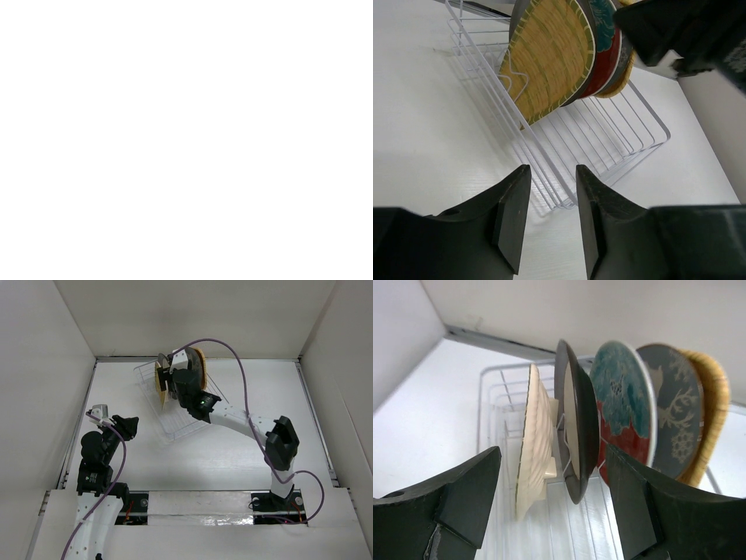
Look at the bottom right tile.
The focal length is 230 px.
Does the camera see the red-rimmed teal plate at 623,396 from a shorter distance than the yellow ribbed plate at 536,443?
No
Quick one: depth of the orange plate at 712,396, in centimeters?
24.0 centimeters
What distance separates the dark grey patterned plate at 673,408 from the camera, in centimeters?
28.9 centimeters
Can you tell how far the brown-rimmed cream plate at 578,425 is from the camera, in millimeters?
223 millimeters
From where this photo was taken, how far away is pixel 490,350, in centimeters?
57.4 centimeters
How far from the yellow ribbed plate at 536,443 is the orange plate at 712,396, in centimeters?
19.1 centimeters
